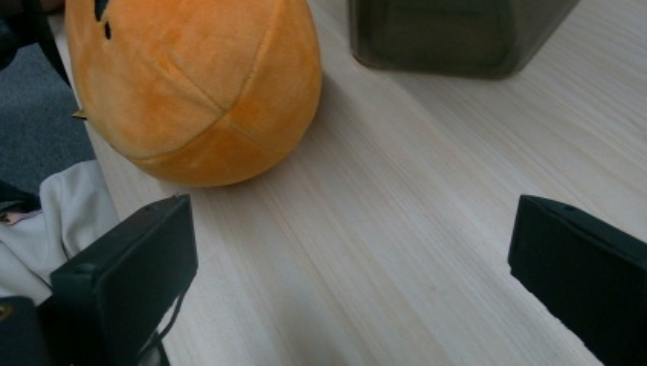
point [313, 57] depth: 142 millimeters
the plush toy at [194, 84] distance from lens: 113 millimeters
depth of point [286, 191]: 193 millimeters
